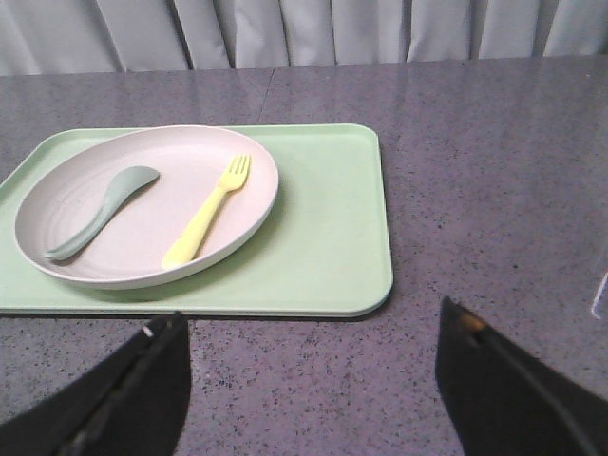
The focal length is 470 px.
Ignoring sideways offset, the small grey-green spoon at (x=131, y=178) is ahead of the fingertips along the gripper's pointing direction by 333mm.
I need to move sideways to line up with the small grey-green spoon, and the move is 167mm to the left.
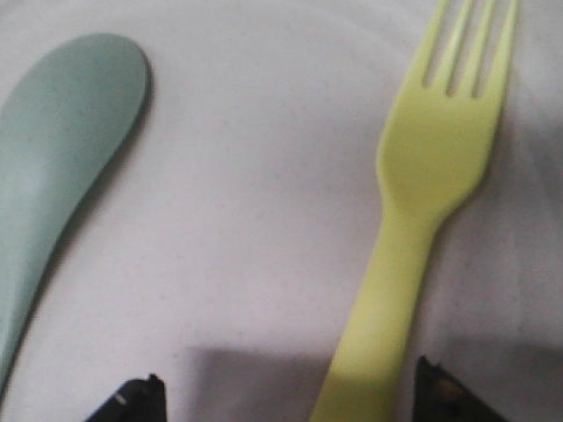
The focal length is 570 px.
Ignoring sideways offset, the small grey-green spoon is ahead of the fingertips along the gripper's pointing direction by 51mm.
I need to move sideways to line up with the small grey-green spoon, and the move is 55mm to the left.
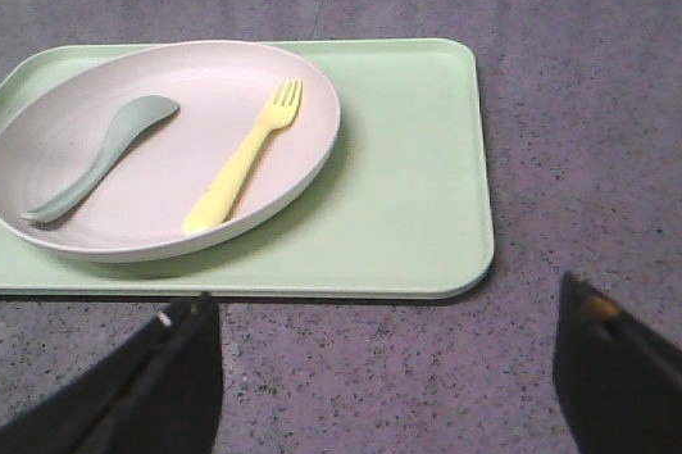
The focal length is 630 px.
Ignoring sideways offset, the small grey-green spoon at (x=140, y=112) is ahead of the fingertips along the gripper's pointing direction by 332mm.
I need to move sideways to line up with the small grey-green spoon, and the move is 168mm to the left.
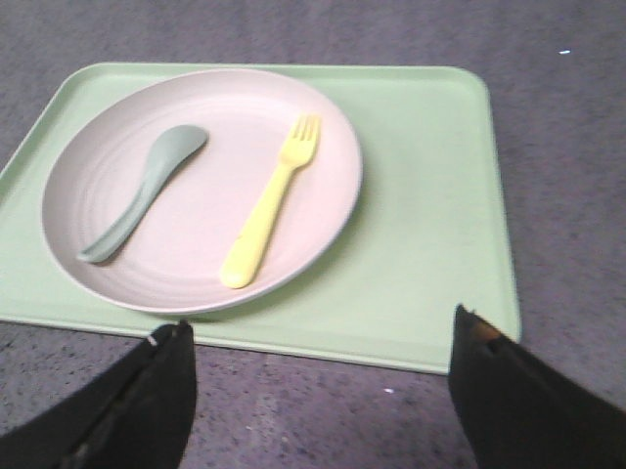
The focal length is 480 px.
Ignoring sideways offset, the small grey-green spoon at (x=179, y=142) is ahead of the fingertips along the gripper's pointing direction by 279mm.
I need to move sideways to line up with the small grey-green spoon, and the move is 108mm to the left.
